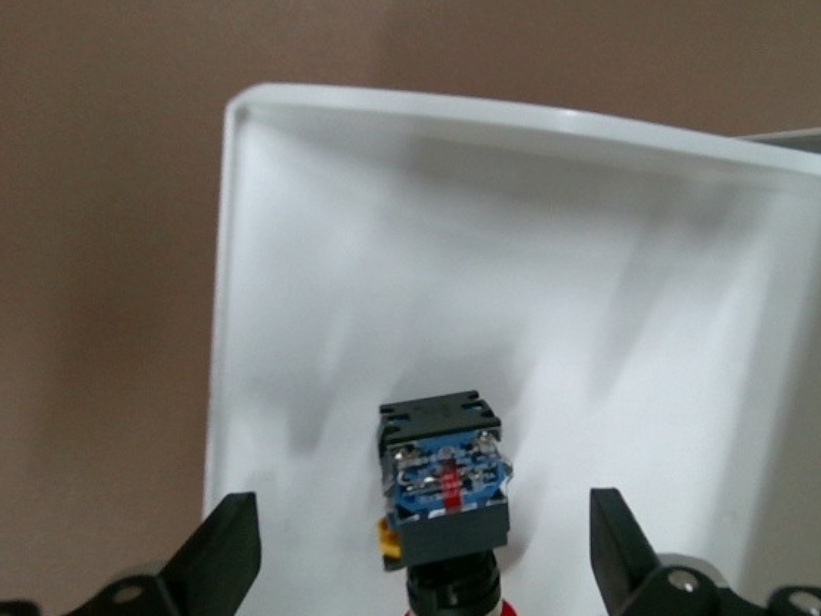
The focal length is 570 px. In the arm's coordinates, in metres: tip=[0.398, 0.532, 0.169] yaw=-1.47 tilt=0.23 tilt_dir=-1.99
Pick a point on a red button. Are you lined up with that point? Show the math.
Red button: pixel (446, 504)
Spot straight below the gripper: (425, 501)
Offset right in the picture: about 0.006 m
Offset up in the picture: about 0.000 m
Picture right, in the arm's axes = (cos(yaw), sin(yaw)) = (cos(-1.47), sin(-1.47)) = (0.101, -0.995)
Picture up, in the arm's axes = (-sin(yaw), cos(yaw)) = (0.995, 0.101)
Move = offset right * picture right + offset up * picture up = 0.006 * (0.101, -0.995) + 0.000 * (0.995, 0.101) = (0.001, -0.006) m
New position = tip + move = (0.398, 0.532) + (0.001, -0.006) = (0.399, 0.526) m
Distance to move = sqrt(0.001^2 + (-0.006)^2) = 0.006 m
Lined up (within 0.02 m)? 0.006 < 0.02, so yes
